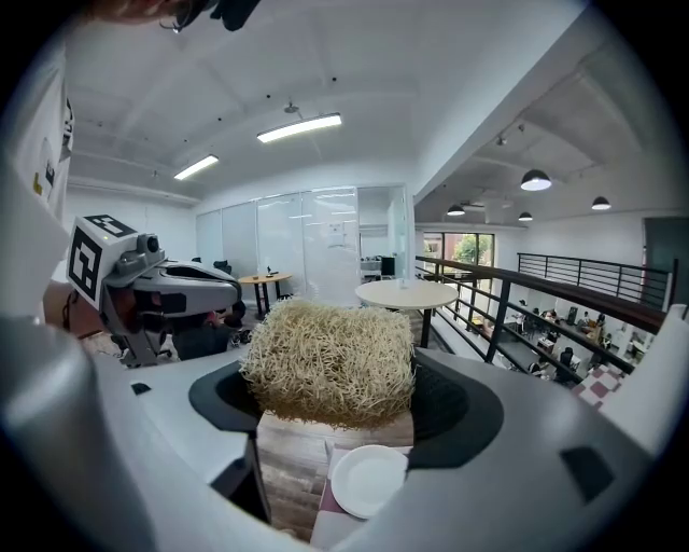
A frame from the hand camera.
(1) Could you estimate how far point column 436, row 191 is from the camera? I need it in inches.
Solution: 189.3 in
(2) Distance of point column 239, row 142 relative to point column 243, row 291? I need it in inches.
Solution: 130.0 in
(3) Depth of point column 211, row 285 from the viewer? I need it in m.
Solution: 0.131 m
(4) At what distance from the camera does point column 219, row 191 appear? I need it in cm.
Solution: 329.8 cm
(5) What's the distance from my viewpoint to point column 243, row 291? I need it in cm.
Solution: 354.0 cm
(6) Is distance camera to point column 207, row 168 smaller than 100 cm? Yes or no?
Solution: No
